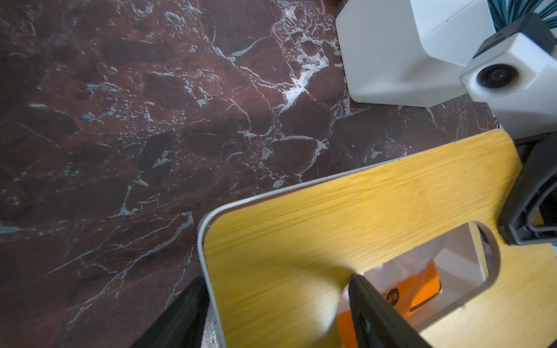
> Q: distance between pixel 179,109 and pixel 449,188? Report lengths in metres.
That's roughly 0.206 metres.
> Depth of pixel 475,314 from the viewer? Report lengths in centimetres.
Estimated at 10.7 centimetres.
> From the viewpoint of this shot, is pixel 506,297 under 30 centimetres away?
yes
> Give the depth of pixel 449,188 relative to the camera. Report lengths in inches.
I'd estimate 4.6 inches.
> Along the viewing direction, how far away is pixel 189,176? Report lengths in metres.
It's 0.167 metres away.
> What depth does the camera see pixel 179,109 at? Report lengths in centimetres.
It's roughly 17.2 centimetres from the lens.
